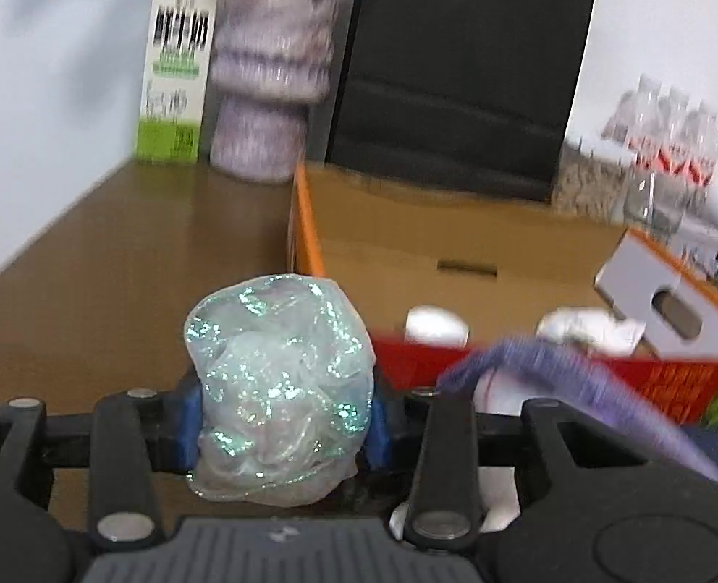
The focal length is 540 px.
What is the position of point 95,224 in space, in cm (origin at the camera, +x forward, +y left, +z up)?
(40.9, 21.8, 5.3)

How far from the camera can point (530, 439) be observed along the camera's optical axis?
96mm

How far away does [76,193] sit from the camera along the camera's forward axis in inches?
27.44

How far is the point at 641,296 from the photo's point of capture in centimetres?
44.9

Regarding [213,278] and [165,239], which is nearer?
[213,278]

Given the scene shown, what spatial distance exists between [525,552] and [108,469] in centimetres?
5.9

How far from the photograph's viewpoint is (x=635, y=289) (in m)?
0.460

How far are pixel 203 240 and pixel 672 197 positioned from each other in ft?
2.056

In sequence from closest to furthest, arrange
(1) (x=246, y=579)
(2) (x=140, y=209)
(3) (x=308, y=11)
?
(1) (x=246, y=579), (2) (x=140, y=209), (3) (x=308, y=11)

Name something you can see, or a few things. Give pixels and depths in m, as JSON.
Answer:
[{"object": "purple cloth", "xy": [572, 388], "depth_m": 0.164}, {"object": "crumpled iridescent plastic ball", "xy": [279, 393], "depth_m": 0.128}, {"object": "black paper bag", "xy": [463, 56], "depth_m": 0.534}, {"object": "milk carton", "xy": [177, 78], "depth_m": 0.539}]

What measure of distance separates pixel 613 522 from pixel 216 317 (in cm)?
10.6

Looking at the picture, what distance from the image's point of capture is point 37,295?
30.5 cm

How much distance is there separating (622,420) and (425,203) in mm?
310

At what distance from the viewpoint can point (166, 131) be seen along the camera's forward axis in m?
0.565

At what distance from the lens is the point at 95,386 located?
0.252 meters

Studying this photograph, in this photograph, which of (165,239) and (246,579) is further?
(165,239)

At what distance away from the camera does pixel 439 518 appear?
6.7 centimetres

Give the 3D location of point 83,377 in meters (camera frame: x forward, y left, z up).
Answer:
(0.255, 0.142, -0.048)
